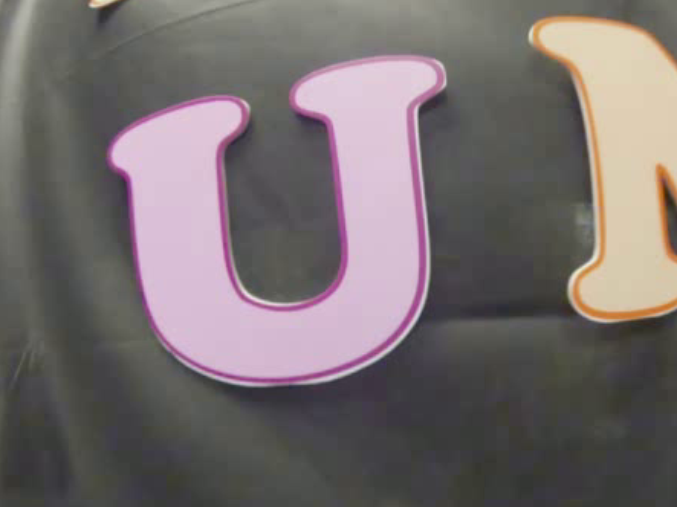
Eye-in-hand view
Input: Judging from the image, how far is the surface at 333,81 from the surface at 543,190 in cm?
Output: 20.2 centimetres
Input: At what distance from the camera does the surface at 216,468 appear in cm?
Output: 39.8 centimetres
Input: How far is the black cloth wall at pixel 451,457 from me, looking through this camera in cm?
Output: 36.3 centimetres
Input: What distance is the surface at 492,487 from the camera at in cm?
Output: 35.2 centimetres
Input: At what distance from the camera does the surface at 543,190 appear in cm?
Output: 37.0 centimetres
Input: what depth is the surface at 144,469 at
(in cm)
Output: 41.0 centimetres
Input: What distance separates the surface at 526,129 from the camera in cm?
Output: 37.8 centimetres
